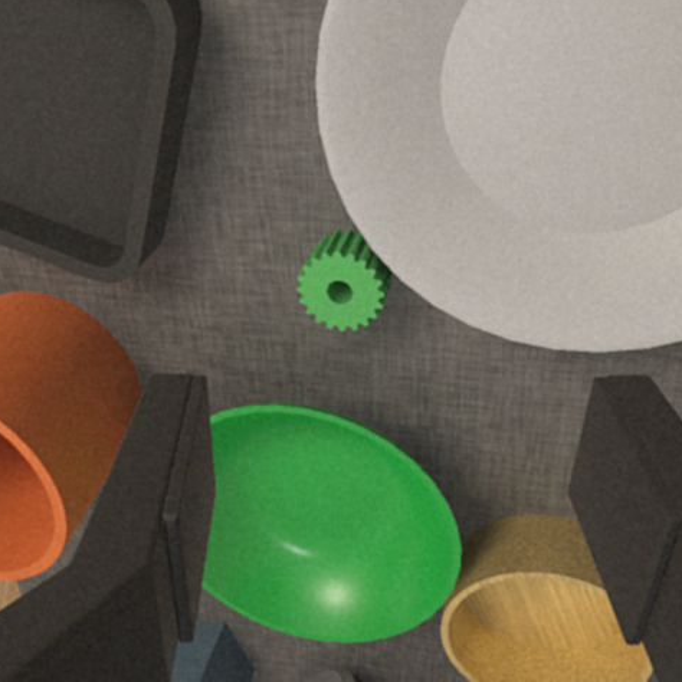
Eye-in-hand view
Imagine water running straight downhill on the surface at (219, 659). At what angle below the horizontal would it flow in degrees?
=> 90
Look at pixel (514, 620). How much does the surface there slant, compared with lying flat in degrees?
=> 0
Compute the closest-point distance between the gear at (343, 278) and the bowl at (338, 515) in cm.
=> 3.1
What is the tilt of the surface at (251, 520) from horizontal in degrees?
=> 29
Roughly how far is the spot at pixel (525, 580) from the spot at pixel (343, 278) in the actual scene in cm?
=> 16.6
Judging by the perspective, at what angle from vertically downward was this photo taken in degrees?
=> 34
